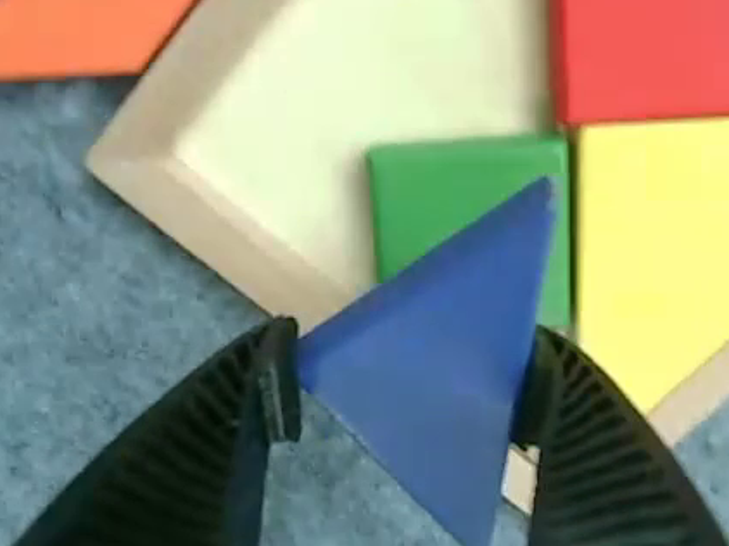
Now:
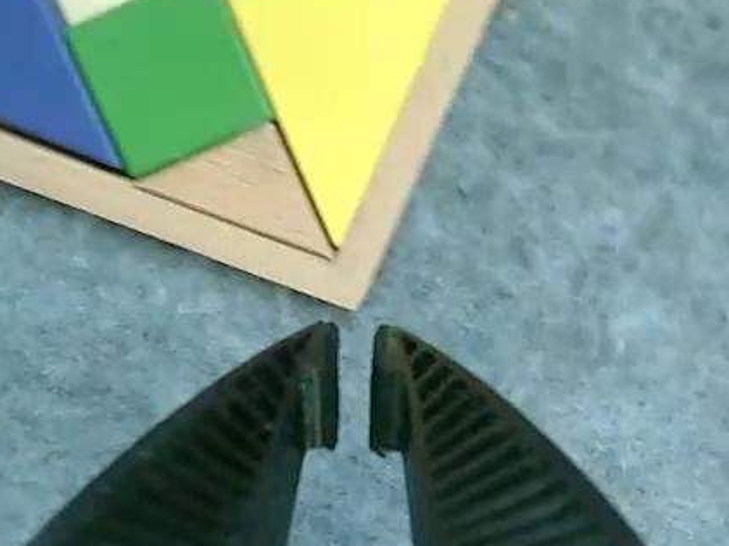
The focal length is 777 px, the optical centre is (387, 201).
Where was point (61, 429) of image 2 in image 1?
hidden
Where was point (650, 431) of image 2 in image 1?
out of view
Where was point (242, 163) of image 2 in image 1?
hidden
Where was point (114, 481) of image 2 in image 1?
on the gripper
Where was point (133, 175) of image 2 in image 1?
hidden
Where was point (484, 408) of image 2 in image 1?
on the gripper
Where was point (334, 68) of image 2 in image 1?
[653, 298]
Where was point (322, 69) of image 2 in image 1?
[639, 295]
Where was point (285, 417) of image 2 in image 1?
on the gripper
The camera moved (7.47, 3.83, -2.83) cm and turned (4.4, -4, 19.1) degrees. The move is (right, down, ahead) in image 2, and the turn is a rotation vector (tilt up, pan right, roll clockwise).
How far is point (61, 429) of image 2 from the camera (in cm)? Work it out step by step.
Same point in image 1: hidden, so can't triangulate
Depth ≈ 19.8 cm
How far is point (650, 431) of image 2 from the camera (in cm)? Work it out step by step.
Same point in image 1: out of view, so can't triangulate
Depth ≈ 19.4 cm
